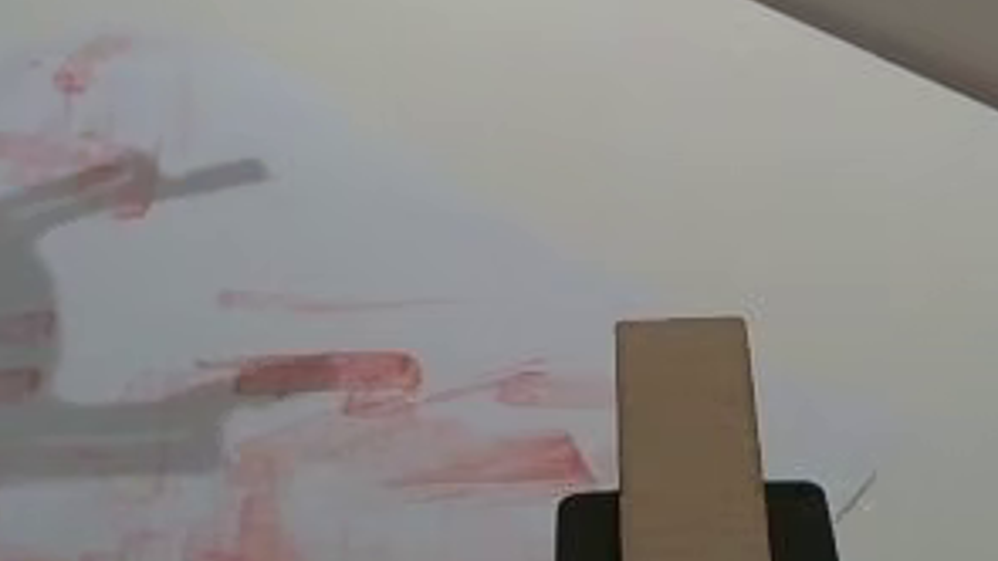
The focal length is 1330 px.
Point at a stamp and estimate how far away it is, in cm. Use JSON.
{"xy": [688, 508], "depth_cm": 15.5}
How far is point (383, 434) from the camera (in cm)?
28.6
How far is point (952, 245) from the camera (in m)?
0.350
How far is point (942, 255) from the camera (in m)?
0.346
